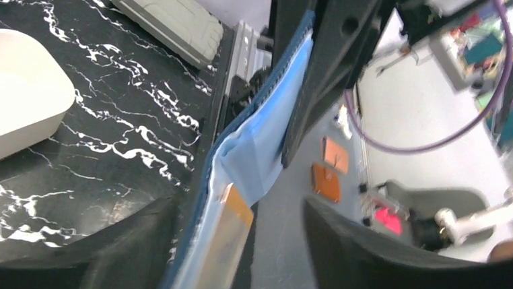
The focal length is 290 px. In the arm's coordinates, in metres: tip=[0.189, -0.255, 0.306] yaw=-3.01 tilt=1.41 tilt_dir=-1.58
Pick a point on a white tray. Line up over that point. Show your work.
White tray: at (18, 94)
Going straight down, the gripper lands at: (237, 199)
Offset right in the picture: about -0.120 m
Offset up in the picture: about 0.191 m
Picture right, in the arm's axes = (cos(yaw), sin(yaw)) = (cos(-3.01), sin(-3.01)) = (-0.991, -0.131)
Picture up, in the arm's axes = (-sin(yaw), cos(yaw)) = (0.131, -0.991)
Move = offset right * picture right + offset up * picture up = -0.120 * (-0.991, -0.131) + 0.191 * (0.131, -0.991) = (0.144, -0.174) m
Target = tip + move = (0.189, -0.255) + (0.144, -0.174) = (0.333, -0.429) m
Distance to move = sqrt(0.144^2 + (-0.174)^2) = 0.226 m
Lined up already (within 0.02 m)? 0.226 >= 0.02, so no
